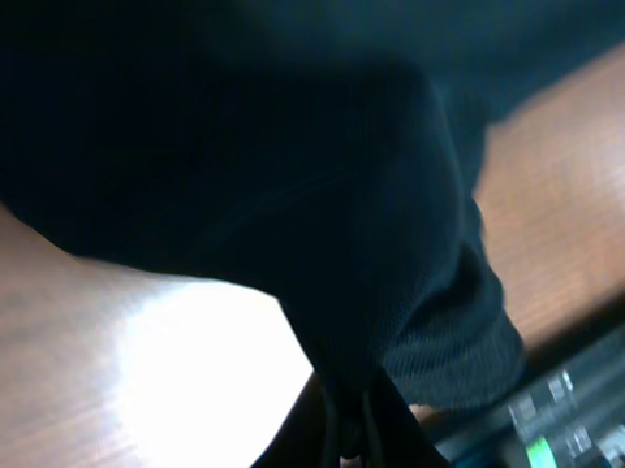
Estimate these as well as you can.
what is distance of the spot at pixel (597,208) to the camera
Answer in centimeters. Around 22.2 cm.
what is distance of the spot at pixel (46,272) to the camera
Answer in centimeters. Around 15.7 cm.
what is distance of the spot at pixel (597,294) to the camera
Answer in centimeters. Around 22.9 cm.
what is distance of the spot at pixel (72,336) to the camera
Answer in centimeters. Around 16.2 cm.
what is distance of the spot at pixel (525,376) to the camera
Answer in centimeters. Around 20.7 cm.
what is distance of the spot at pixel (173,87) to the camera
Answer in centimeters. Around 16.3 cm.
